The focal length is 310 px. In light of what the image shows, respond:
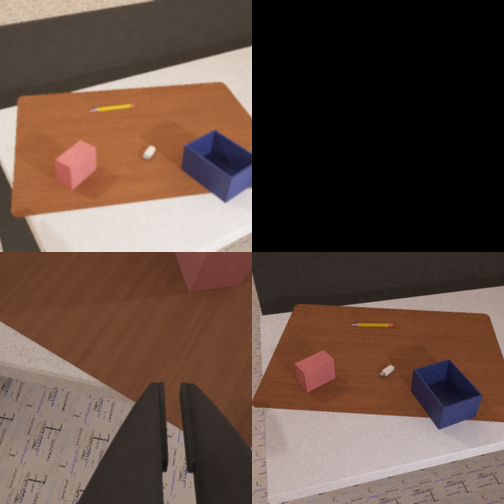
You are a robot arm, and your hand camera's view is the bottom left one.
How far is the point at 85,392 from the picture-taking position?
0.681 ft

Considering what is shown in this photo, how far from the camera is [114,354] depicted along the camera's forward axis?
0.191 meters

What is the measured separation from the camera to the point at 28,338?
19.1 cm

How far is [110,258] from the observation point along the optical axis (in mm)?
213

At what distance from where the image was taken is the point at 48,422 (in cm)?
108.1

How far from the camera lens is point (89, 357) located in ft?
0.620

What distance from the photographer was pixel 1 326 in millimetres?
192

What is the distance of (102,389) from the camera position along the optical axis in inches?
7.49
